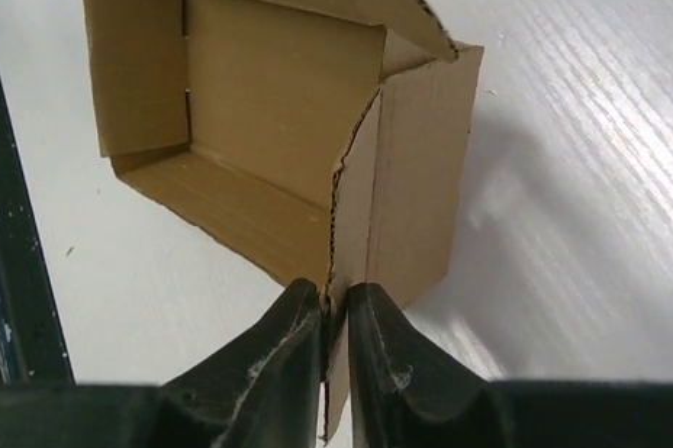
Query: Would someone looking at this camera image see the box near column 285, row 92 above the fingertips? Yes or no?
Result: Yes
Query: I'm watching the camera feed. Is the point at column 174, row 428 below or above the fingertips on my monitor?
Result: Below
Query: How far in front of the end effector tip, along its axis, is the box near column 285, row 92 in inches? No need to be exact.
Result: 5 inches
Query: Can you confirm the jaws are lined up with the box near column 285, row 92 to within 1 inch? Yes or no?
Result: No
